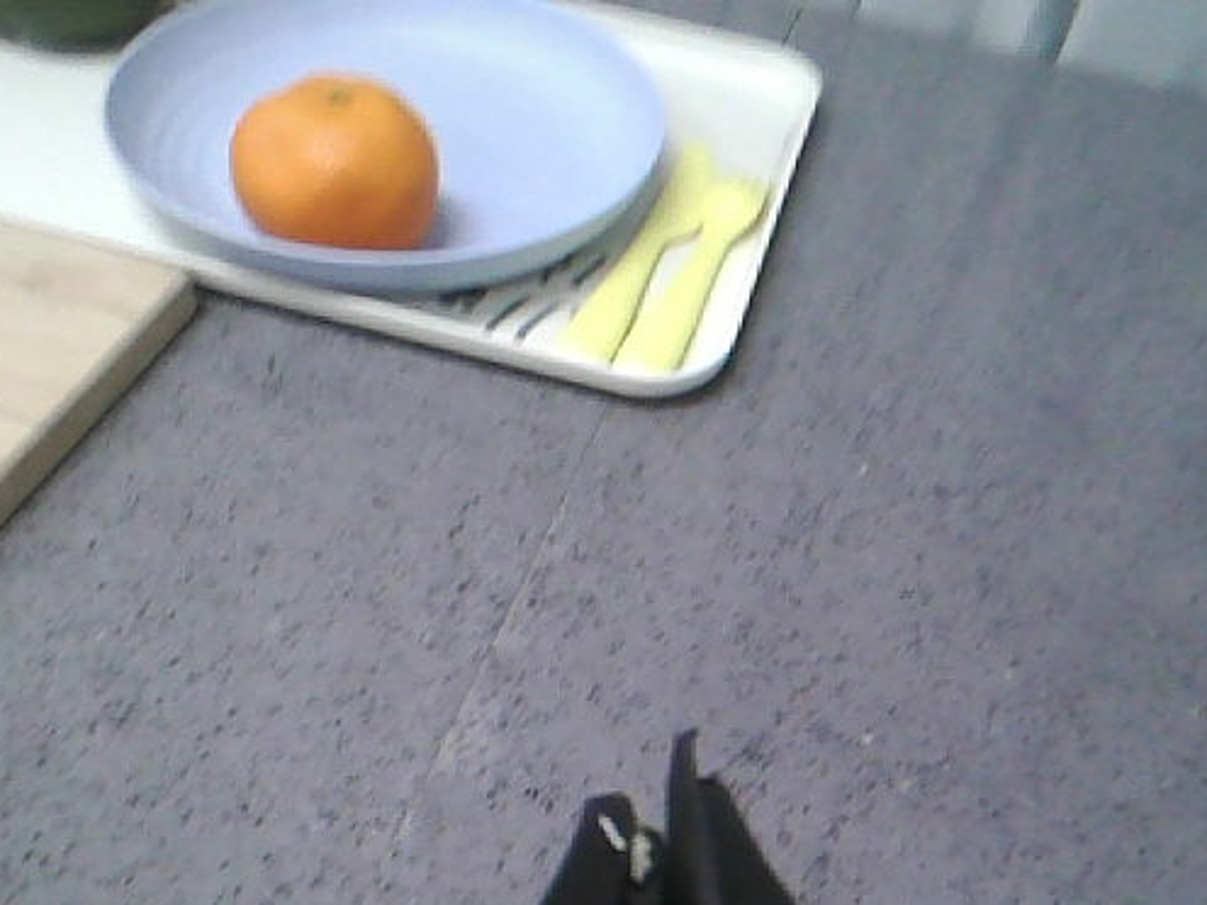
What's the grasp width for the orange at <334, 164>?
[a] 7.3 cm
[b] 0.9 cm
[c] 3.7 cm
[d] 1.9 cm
[a] 7.3 cm
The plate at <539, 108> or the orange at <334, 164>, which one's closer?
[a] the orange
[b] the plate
[a] the orange
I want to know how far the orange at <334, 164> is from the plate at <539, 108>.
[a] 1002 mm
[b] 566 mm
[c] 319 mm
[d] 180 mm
[d] 180 mm
